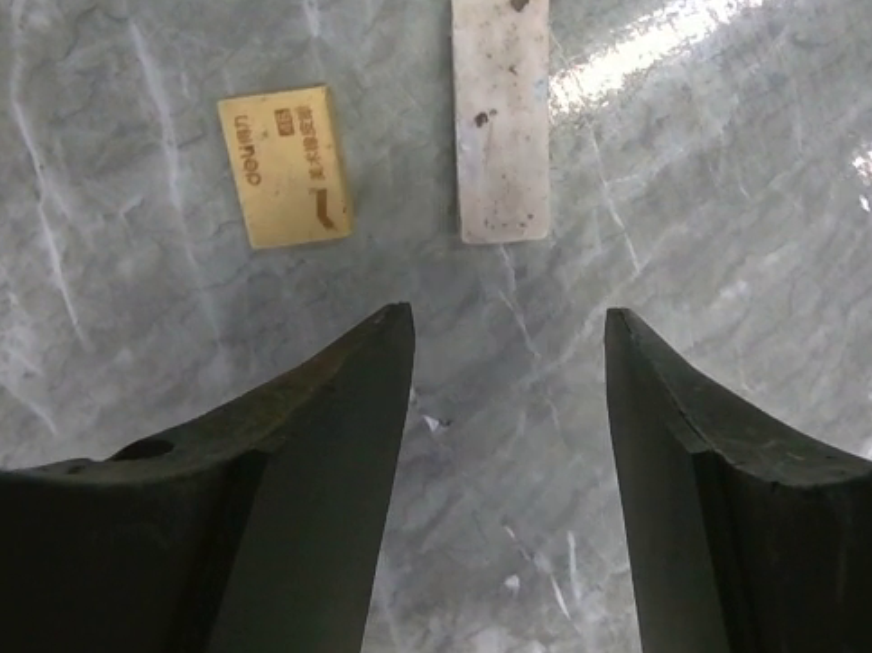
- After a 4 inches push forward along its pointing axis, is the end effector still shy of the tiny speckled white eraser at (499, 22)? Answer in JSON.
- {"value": false}
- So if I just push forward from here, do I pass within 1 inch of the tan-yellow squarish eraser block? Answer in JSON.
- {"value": false}
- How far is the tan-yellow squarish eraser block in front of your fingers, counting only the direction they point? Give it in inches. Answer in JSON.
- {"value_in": 1.0}
